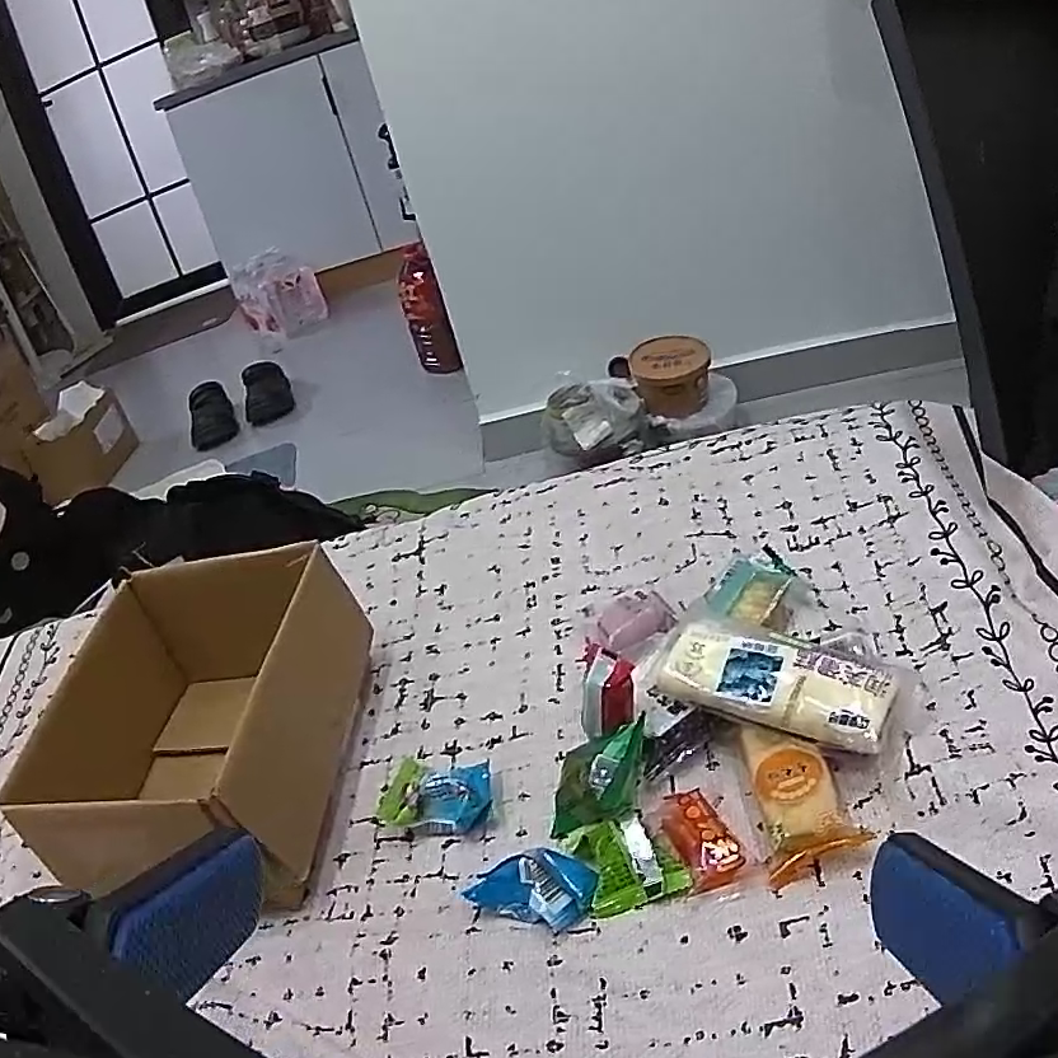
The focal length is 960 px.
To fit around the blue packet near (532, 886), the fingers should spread 51 mm.
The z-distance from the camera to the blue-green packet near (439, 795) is 482 mm.
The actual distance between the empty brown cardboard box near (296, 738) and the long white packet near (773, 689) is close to 245 mm.
